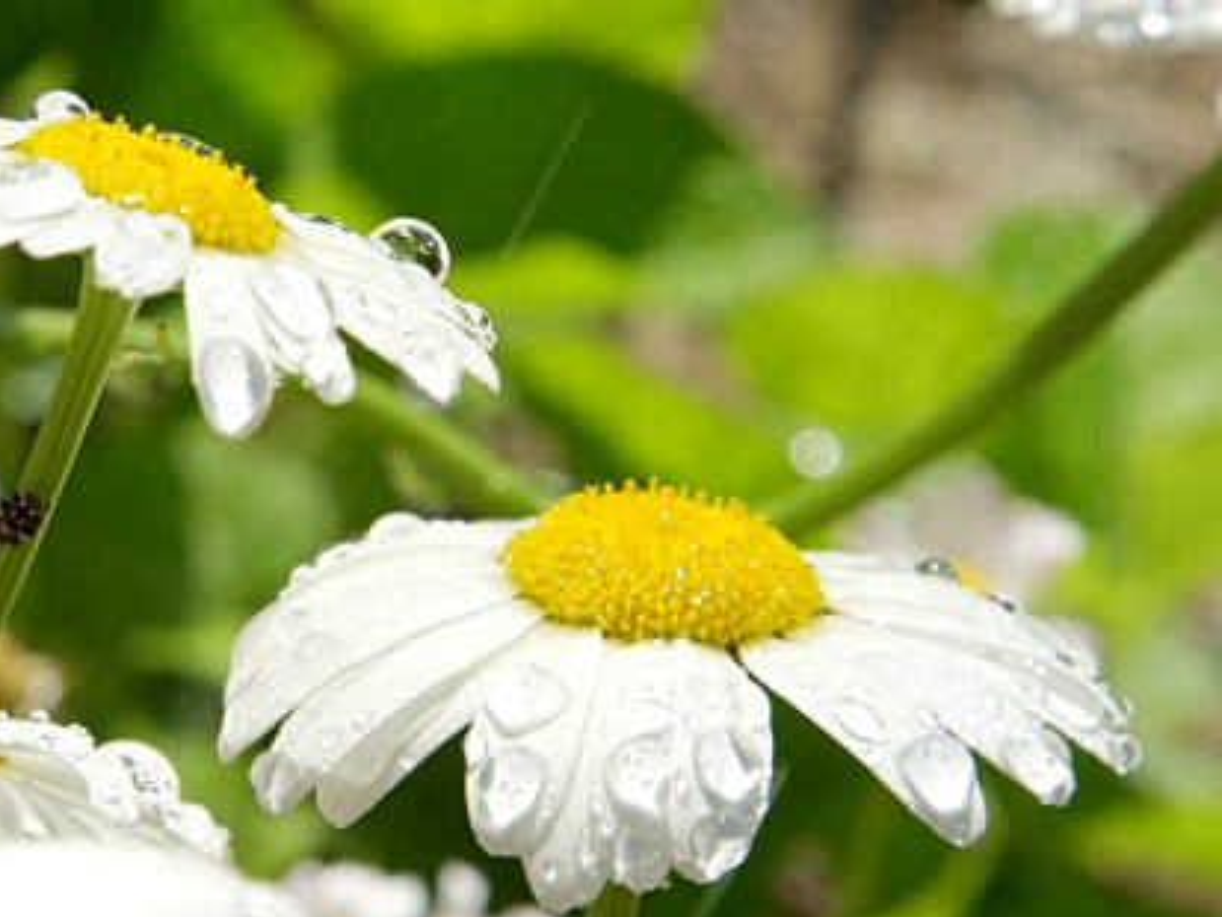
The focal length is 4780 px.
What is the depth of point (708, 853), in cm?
19.8
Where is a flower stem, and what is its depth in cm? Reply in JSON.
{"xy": [10, 560], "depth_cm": 19.7}
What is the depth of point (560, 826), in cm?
20.0
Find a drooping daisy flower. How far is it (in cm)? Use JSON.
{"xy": [646, 681], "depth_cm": 21.1}
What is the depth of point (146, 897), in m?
0.172
